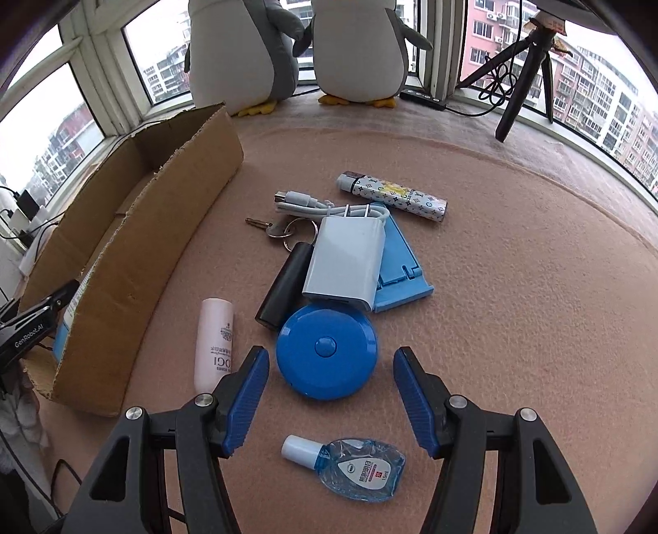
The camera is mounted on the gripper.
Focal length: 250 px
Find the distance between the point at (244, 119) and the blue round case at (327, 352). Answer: roughly 336 millimetres
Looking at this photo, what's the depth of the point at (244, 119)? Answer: roughly 285 millimetres
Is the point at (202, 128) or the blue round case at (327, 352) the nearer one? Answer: the blue round case at (327, 352)
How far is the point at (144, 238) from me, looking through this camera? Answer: roughly 123 millimetres
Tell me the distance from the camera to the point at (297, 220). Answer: roughly 169 millimetres
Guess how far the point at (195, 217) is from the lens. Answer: roughly 170 millimetres
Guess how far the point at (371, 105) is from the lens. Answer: roughly 272 millimetres
